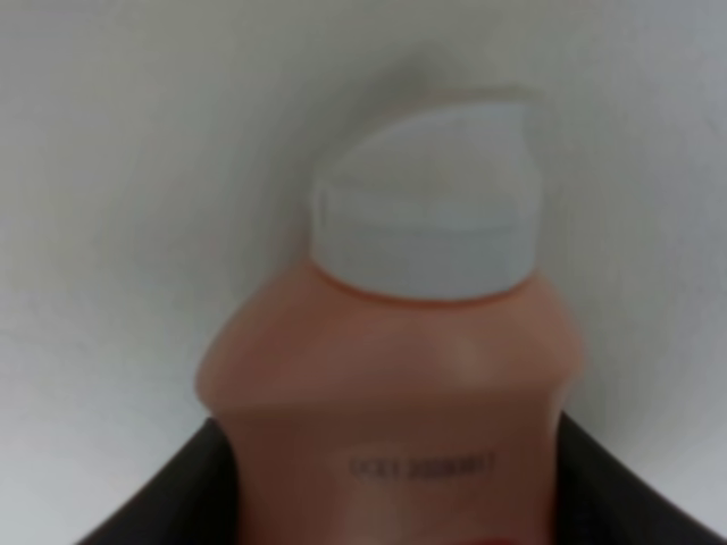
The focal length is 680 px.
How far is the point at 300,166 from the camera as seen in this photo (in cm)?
10.7

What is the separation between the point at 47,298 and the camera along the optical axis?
117mm

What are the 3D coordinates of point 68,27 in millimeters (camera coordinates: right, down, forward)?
(-43, -37, 102)

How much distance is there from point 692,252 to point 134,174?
0.292 feet

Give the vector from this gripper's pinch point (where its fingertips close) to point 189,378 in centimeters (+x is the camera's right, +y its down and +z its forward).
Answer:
(-3.5, -1.3, 0.1)

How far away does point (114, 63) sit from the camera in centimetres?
10.3

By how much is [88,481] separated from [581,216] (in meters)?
0.082

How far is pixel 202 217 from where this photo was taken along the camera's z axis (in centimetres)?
11.1

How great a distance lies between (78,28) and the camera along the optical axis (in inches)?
4.01

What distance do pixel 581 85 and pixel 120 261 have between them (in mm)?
78

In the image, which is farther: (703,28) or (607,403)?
(607,403)

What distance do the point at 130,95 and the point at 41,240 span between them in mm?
29

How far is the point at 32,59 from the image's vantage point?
0.104 m

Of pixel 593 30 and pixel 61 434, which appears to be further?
pixel 61 434

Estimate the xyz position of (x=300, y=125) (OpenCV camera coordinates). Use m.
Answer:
(-0.009, -0.023, 0.105)

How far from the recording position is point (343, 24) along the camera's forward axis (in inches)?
3.93

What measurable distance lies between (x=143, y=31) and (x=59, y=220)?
3.4 cm

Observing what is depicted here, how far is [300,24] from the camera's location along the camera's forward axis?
3.94 inches

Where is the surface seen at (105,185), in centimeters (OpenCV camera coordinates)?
(-4.1, -1.5, 11.0)

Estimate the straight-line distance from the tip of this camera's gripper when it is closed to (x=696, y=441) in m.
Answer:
0.053

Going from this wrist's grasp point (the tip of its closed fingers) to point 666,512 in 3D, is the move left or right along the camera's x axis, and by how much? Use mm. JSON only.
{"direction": "right", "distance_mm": 36}

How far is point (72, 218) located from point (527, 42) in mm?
76

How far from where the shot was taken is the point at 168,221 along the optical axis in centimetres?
11.1
